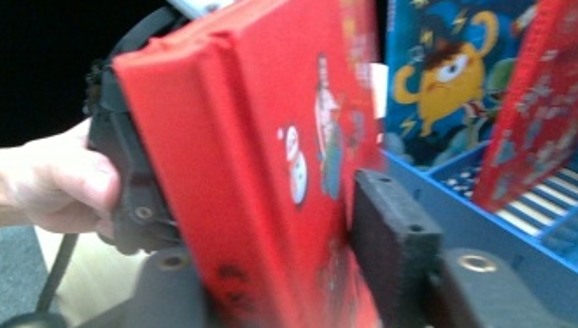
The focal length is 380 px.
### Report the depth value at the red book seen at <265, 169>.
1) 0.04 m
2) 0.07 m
2)

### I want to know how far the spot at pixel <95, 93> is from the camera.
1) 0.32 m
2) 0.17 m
2)

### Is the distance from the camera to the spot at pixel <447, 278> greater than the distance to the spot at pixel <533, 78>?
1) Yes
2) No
2)

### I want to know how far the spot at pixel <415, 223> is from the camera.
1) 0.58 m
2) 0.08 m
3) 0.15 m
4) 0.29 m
2)

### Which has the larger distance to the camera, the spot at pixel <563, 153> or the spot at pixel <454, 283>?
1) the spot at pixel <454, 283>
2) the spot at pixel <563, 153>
2)

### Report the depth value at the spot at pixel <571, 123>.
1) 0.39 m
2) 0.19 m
1)

